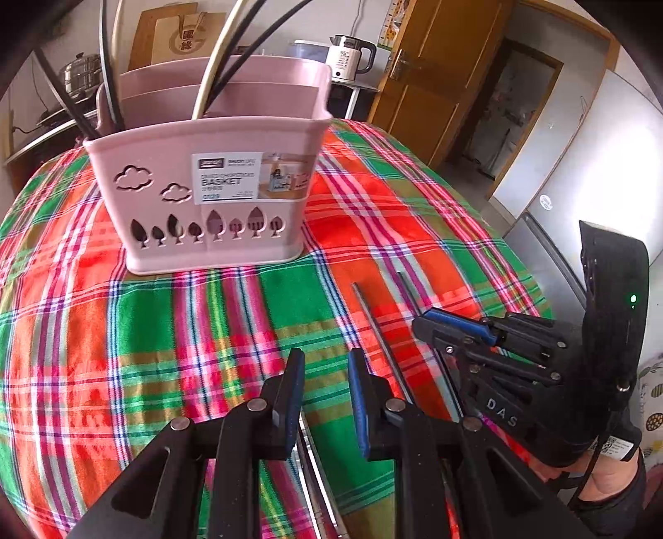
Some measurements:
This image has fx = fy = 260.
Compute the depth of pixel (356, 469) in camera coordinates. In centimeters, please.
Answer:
Roughly 11.8 cm.
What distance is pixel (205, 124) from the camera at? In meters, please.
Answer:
Roughly 0.093 m.
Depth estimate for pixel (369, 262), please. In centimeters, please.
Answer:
Roughly 20.8 cm.
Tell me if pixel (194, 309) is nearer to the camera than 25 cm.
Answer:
Yep.
